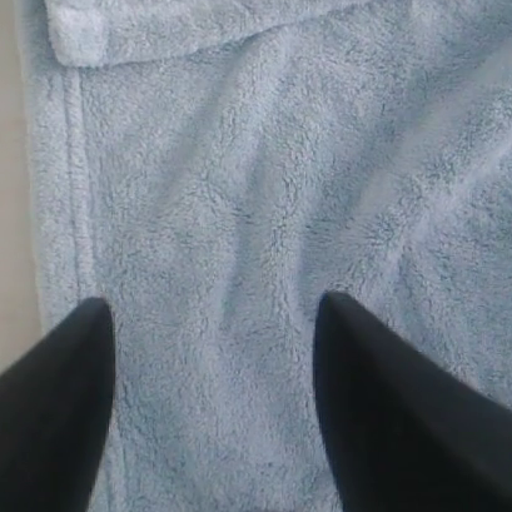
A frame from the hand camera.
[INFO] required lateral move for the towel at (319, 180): right
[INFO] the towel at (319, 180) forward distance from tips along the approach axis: 5.6 inches
